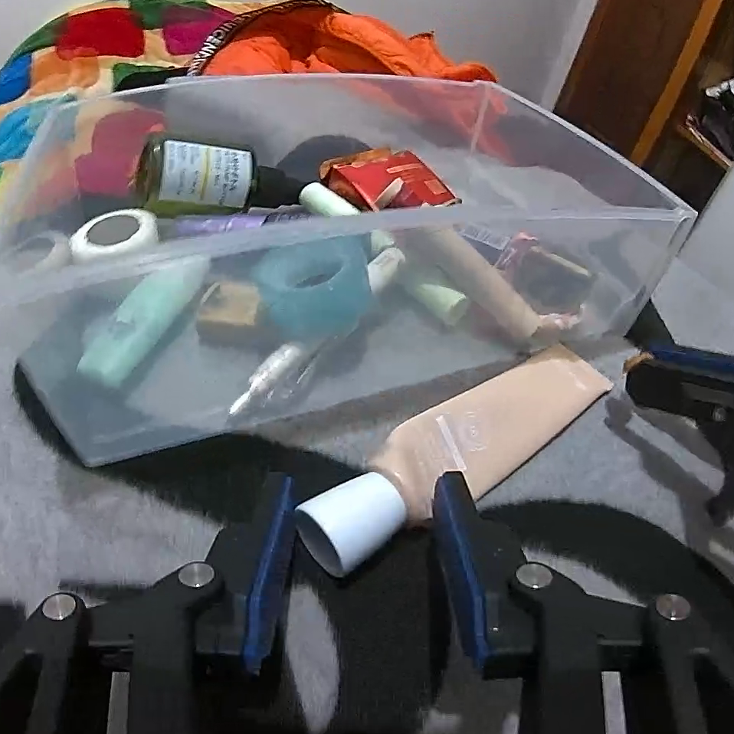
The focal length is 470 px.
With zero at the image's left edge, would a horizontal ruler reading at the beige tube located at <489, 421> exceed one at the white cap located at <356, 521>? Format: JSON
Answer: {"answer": "yes"}
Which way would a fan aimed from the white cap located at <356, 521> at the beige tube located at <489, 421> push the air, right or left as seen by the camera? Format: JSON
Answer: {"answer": "right"}
